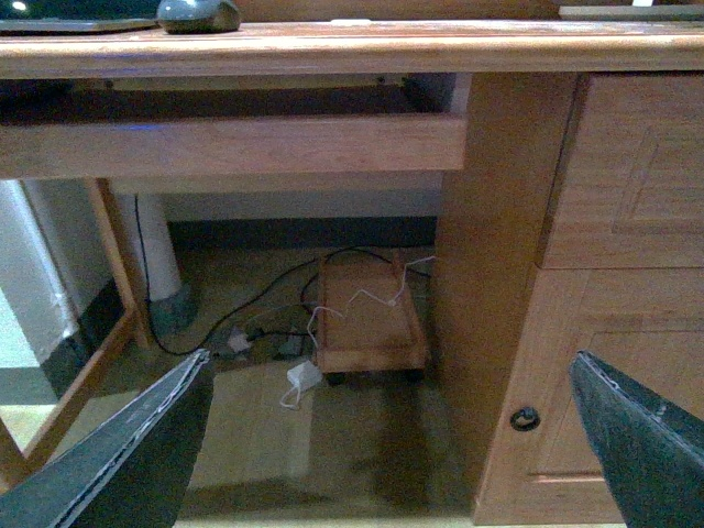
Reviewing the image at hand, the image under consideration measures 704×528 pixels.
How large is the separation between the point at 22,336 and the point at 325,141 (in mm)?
877

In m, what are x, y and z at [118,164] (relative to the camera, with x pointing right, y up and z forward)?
(-0.203, 0.091, 0.378)

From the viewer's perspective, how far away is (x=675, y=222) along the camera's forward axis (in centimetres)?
45.1

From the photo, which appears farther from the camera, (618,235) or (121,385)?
(121,385)

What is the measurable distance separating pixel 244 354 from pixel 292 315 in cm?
20.0

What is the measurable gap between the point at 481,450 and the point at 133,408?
72.8 centimetres

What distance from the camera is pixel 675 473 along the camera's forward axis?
73mm

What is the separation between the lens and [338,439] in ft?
3.082

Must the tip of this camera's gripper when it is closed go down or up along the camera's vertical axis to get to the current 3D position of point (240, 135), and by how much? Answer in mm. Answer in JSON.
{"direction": "up", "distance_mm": 134}

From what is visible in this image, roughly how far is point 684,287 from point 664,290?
21 mm

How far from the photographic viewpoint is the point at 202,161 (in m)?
0.376

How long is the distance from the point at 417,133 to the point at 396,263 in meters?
1.035

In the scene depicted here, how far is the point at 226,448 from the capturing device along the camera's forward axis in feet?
3.047

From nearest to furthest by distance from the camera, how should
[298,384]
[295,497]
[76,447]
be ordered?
1. [76,447]
2. [295,497]
3. [298,384]

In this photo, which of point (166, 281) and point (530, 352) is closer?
point (530, 352)

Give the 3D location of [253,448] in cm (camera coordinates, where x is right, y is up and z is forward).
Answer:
(-21.0, -38.1, 92.7)

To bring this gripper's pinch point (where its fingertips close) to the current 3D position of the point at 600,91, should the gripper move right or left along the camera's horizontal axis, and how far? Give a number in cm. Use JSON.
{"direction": "right", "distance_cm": 20.9}

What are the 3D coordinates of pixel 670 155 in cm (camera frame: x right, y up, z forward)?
(30.2, 10.8, 41.2)

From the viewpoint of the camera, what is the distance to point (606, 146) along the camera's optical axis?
407mm

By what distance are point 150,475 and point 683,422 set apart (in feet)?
0.305

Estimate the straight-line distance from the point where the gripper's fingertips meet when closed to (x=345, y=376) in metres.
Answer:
1.021

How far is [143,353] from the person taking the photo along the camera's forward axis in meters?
1.176

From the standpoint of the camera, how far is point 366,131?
1.212 ft

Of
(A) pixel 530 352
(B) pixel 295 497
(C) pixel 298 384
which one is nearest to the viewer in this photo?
(A) pixel 530 352

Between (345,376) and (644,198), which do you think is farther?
(345,376)

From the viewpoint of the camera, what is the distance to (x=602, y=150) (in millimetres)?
409

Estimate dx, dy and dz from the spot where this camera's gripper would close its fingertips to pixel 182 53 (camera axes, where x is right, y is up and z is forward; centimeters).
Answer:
(-13.9, 18.9, 23.5)
